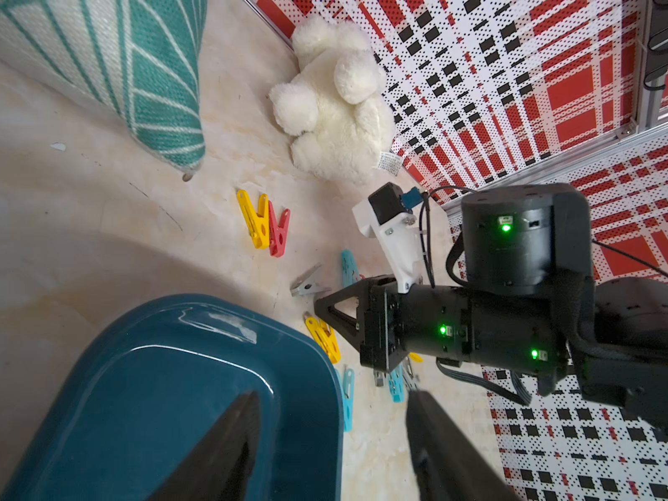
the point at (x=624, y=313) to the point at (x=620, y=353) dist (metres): 0.033
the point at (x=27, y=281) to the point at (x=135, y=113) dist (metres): 0.111
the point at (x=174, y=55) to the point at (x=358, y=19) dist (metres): 0.469
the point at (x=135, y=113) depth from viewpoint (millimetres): 120
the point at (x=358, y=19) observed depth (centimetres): 47.5
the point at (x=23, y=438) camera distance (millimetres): 134
